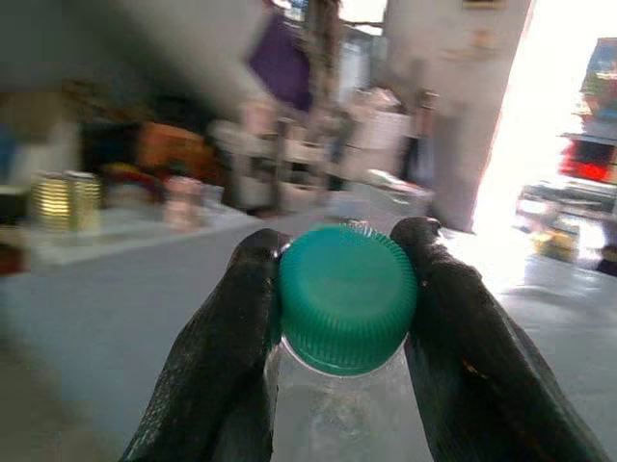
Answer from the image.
Along the viewing direction, how far away is the surface at <360, 269>? Use a full sentence.
Answer:
From the look of it, the surface at <360, 269> is 8.1 centimeters from the camera.
What is the distance between the camera and the green cap at <348, 296>? Use a full sentence.
Answer:
The distance from the camera to the green cap at <348, 296> comes out to 7.6 centimeters.
Which sits in front relative to the camera, the surface at <459, 288> or the surface at <47, 247>? Use a full sentence.
Answer:
When the surface at <459, 288> and the surface at <47, 247> are compared by distance to the camera, the closer is the surface at <459, 288>.
Camera-to-surface at <46, 185> range? Use a full sentence.
Answer:
The range from the camera to the surface at <46, 185> is 115.2 centimeters.
Figure out whether the surface at <227, 321> or the surface at <423, 222> is nearer the camera. Use a full sentence.
Answer:
When the surface at <423, 222> and the surface at <227, 321> are compared by distance to the camera, the closer is the surface at <227, 321>.
Give an estimate of the distance between the surface at <459, 288> and the green cap at <348, 296>. Use a full sentence.
Answer:
The straight-line distance between the surface at <459, 288> and the green cap at <348, 296> is 2.1 centimeters.
Checking: how far is the surface at <47, 247> from the surface at <423, 222>? Use a full sentence.
Answer:
The segment joining the surface at <47, 247> and the surface at <423, 222> has a length of 124.6 centimeters.
